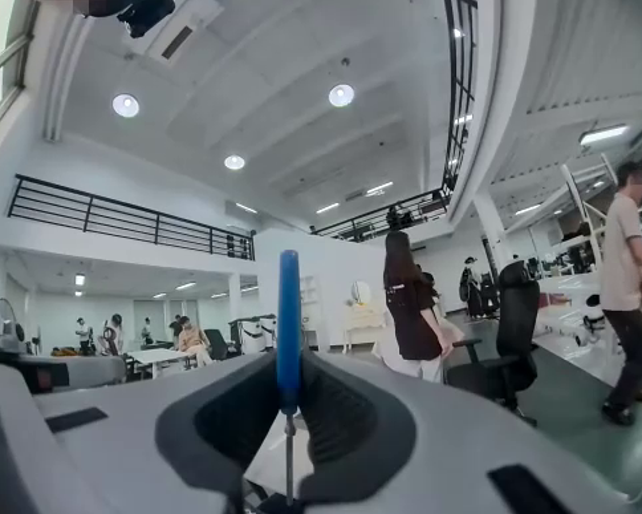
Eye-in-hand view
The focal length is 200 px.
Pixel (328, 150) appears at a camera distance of 5.78 meters.
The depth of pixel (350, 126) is 5.02 meters.
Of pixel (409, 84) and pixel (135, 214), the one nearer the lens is pixel (135, 214).
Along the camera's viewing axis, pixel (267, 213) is 6.94 meters out.
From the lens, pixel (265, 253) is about 5.58 meters away.
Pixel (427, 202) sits 5.27 meters from the camera.
